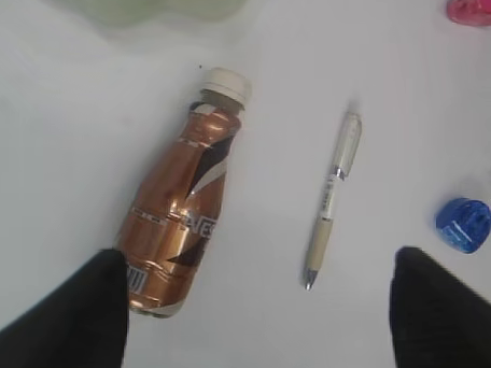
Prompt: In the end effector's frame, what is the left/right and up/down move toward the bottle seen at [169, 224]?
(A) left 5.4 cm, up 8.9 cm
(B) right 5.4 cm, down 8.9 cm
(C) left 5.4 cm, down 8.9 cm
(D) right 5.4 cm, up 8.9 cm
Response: (C) left 5.4 cm, down 8.9 cm

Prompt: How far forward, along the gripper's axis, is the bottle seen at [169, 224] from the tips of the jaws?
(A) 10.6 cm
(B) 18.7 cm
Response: (B) 18.7 cm

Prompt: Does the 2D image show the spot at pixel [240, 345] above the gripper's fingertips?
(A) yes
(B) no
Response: (B) no

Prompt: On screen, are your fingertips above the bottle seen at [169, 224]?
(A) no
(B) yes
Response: (A) no

